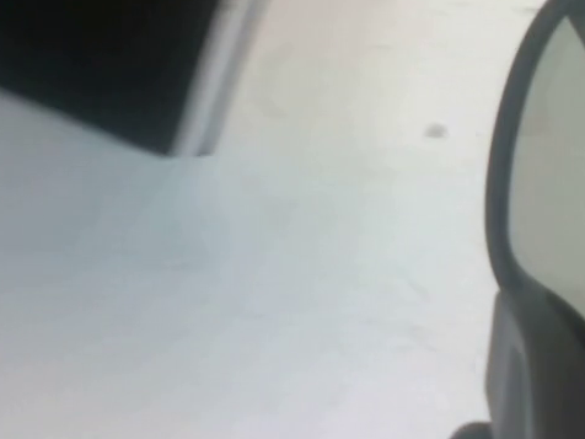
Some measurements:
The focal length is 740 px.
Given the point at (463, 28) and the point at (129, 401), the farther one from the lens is the point at (129, 401).
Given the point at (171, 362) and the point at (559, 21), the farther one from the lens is the point at (171, 362).
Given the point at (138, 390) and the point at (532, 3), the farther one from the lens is the point at (138, 390).
